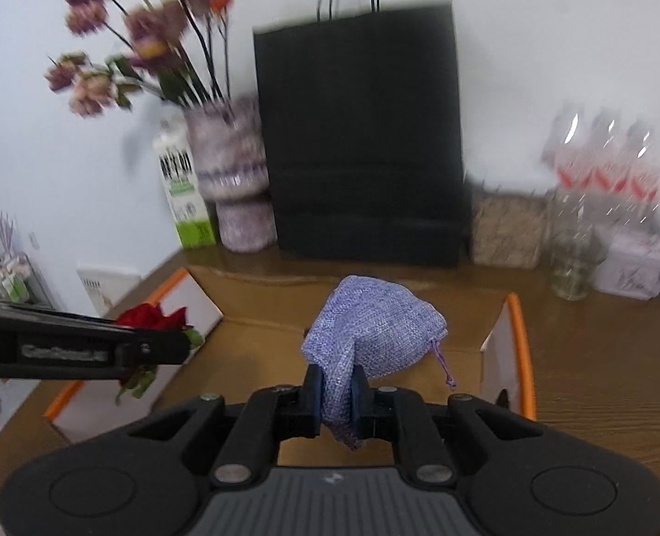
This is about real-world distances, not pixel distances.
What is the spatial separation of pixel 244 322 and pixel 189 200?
288 millimetres

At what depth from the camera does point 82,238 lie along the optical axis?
35.84 inches

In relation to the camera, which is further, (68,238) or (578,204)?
(68,238)

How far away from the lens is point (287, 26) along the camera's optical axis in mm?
344

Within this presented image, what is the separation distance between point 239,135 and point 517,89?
38.8 centimetres

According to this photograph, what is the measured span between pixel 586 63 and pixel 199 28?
1.654ft

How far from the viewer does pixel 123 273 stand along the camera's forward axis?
89.8 centimetres

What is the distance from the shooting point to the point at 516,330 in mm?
211

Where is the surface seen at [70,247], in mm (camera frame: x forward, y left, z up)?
(970, 928, 91)

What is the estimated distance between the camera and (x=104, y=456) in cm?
5.0

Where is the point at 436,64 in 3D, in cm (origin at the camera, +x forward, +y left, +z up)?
(30.1, -11.0, 21.5)

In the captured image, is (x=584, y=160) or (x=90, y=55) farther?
(x=90, y=55)

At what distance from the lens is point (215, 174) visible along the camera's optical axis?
0.458 meters

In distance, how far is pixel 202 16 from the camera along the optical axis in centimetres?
30.2

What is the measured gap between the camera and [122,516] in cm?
3.6

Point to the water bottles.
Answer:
(606, 157)

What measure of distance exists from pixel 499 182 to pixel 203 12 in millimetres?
396

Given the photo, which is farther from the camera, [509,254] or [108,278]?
[108,278]
